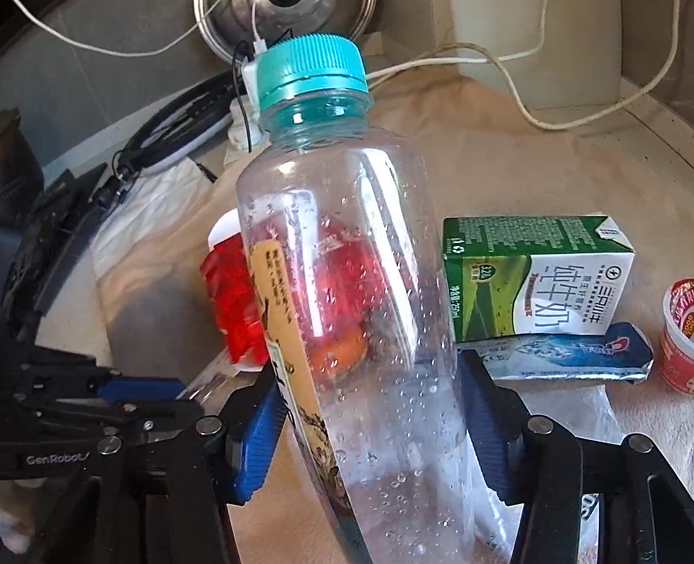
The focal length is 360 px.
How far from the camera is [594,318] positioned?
172 millimetres

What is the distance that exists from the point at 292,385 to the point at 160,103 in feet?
2.235

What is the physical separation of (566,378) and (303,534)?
0.520 ft

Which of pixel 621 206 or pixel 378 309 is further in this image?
pixel 621 206

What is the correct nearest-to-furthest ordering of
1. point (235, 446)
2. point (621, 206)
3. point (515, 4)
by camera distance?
point (235, 446)
point (621, 206)
point (515, 4)

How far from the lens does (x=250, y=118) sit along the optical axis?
1.148 feet

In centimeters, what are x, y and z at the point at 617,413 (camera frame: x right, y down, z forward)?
(15.2, 7.8, 15.0)

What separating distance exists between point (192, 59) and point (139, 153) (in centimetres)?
24.6

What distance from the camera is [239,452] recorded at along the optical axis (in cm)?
7.4

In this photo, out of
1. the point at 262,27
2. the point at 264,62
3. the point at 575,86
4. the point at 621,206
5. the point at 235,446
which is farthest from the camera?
the point at 262,27

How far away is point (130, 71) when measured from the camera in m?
0.487

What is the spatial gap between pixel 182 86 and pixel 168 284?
471 millimetres

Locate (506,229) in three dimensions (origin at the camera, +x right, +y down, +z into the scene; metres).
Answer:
(0.084, -0.027, 0.174)

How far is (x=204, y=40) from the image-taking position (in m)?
0.484

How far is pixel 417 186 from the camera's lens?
0.094 meters

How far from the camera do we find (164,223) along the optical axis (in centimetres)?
36.2

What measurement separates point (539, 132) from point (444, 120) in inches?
4.22

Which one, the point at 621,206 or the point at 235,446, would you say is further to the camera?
the point at 621,206

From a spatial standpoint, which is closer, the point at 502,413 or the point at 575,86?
the point at 502,413

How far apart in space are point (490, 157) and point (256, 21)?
42.1 cm

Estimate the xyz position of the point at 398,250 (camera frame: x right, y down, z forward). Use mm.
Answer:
(13, -8, 90)

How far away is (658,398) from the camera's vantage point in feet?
0.474

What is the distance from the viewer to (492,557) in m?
0.122
